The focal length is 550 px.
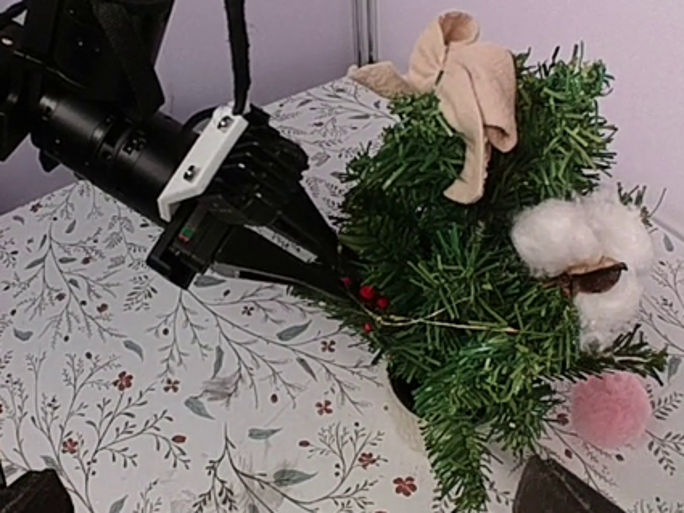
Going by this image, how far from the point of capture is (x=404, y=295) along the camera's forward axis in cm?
26.1

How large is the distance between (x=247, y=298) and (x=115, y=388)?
15.2 centimetres

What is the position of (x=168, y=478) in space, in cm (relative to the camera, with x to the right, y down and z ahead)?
(-13.0, 17.3, 38.4)

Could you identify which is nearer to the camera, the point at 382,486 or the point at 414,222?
the point at 414,222

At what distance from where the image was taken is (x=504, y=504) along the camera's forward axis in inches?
14.35

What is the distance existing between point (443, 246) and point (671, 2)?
17.79 inches

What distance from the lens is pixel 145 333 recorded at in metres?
0.490

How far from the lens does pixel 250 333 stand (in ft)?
1.605

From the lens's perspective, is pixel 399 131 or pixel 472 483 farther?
pixel 472 483

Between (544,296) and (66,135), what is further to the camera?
(66,135)

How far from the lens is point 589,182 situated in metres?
0.232

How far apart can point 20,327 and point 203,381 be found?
218 millimetres

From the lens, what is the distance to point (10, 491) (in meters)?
0.079

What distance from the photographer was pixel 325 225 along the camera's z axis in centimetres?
28.9

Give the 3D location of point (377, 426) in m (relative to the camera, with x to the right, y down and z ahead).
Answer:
(0.029, 0.133, 0.417)

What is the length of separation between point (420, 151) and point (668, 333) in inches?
14.96

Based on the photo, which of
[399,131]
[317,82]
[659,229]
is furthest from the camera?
[317,82]

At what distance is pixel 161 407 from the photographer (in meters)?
0.431

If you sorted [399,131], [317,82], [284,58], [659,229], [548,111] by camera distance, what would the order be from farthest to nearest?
1. [317,82]
2. [284,58]
3. [659,229]
4. [399,131]
5. [548,111]

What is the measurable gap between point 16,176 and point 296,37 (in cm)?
48.8

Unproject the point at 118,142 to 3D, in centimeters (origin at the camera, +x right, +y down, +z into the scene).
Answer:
(-11.6, -5.9, 26.5)

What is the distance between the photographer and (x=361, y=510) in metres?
0.367

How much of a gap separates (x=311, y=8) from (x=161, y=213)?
2.231 ft
